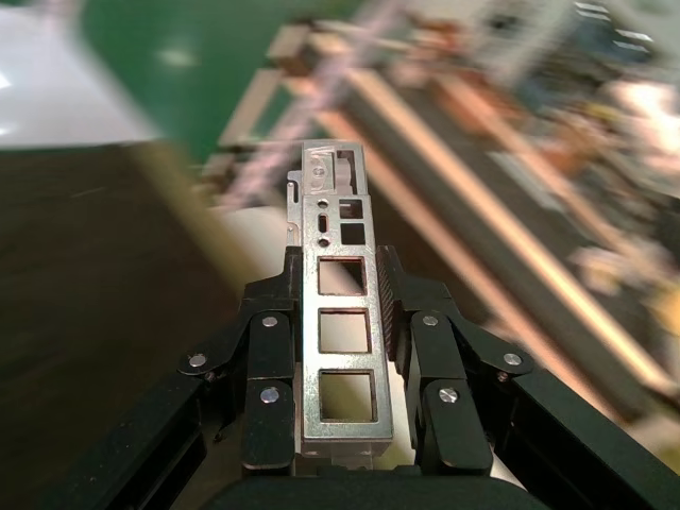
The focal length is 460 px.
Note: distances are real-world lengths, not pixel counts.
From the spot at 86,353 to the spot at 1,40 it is 49.2cm.
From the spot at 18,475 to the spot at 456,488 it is 27.2cm.
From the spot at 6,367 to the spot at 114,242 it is 12.3cm.
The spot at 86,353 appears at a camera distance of 29.6cm.
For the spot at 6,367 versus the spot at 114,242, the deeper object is the spot at 114,242.
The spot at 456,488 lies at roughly 7.1cm from the camera.
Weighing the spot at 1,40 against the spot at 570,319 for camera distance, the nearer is the spot at 1,40.
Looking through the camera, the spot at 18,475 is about 24.1cm away.
